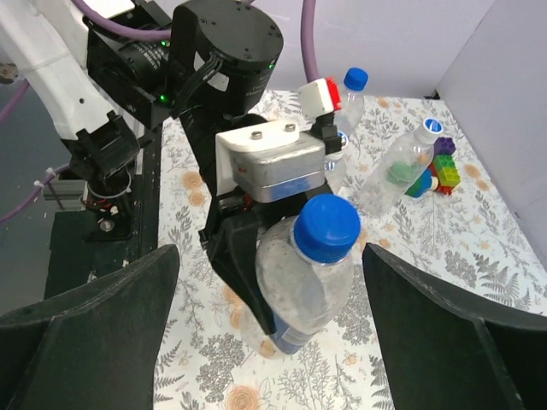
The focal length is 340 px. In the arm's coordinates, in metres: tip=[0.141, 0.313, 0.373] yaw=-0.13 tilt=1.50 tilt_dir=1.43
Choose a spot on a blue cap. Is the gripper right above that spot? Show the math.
Blue cap: at (327, 226)
Going straight down, the gripper lands at: (221, 380)
Error right in the picture ≈ 0.024 m
Error up in the picture ≈ 0.011 m
Picture right, in the arm's axes = (cos(yaw), sin(yaw)) = (cos(-0.13), sin(-0.13)) = (0.992, -0.130)
Picture up, in the arm's axes = (-sin(yaw), cos(yaw)) = (0.130, 0.992)
Move = error right × picture right + error up × picture up = 0.024 × (0.992, -0.130) + 0.011 × (0.130, 0.992) = (0.025, 0.008) m
Goal = tip + move = (0.141, 0.313) + (0.025, 0.008) = (0.166, 0.321) m
Distance to move = √(0.025² + 0.008²) = 0.026 m
Lined up (within 0.02 m)? 0.026 ≥ 0.02, so no
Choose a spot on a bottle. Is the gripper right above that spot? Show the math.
Bottle: at (408, 155)
Going straight down, the gripper lands at: (221, 380)
Error right in the picture ≈ 0.238 m
Error up in the picture ≈ 0.283 m
Picture right, in the arm's axes = (cos(yaw), sin(yaw)) = (cos(-0.13), sin(-0.13)) = (0.992, -0.130)
Picture up, in the arm's axes = (-sin(yaw), cos(yaw)) = (0.130, 0.992)
Move = error right × picture right + error up × picture up = 0.238 × (0.992, -0.130) + 0.283 × (0.130, 0.992) = (0.273, 0.250) m
Goal = tip + move = (0.141, 0.313) + (0.273, 0.250) = (0.414, 0.563) m
Distance to move = √(0.273² + 0.250²) = 0.370 m
Lined up (within 0.02 m)? 0.370 ≥ 0.02, so no
